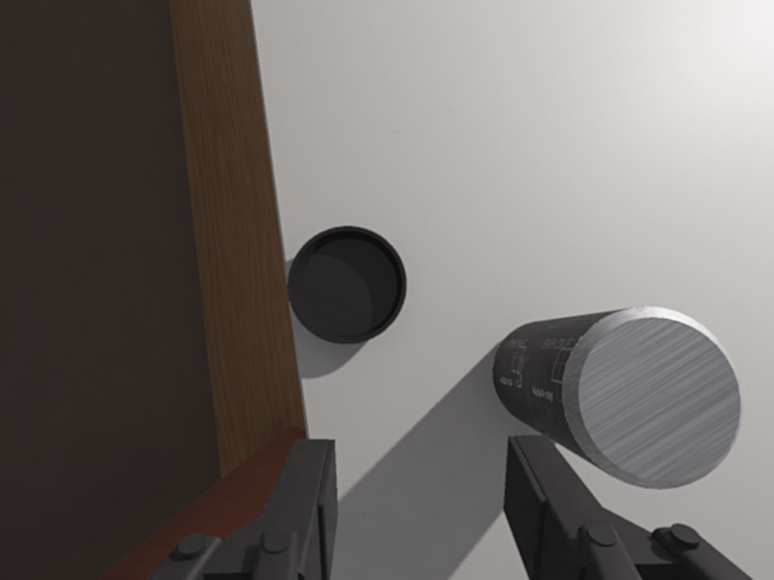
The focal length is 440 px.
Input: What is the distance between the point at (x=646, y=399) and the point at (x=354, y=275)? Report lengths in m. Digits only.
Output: 0.18
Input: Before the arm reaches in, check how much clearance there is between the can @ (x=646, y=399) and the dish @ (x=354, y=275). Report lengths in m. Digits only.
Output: 0.06
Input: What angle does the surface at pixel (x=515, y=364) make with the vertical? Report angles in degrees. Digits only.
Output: 0
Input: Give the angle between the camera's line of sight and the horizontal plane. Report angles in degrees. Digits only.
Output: 83
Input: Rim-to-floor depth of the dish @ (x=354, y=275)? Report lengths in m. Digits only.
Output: 0.01
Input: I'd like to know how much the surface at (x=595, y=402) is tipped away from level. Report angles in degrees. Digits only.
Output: 0
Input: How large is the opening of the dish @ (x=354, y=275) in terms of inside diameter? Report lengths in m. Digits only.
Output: 0.07
